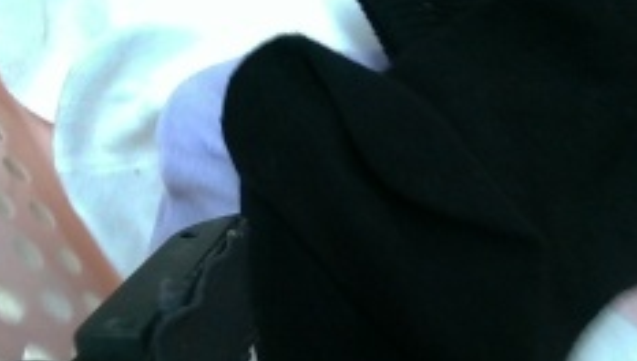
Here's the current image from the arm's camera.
Prompt: Locate a white sock and estimate the distance from the camera (cm).
Response: 121,39, 18.0 centimetres

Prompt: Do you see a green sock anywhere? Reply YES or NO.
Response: NO

Prompt: Give a pixel on a lilac sock, and its distance along the optical axis in cm.
Response: 190,140, 16.9 centimetres

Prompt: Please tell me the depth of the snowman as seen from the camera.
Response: not in this picture

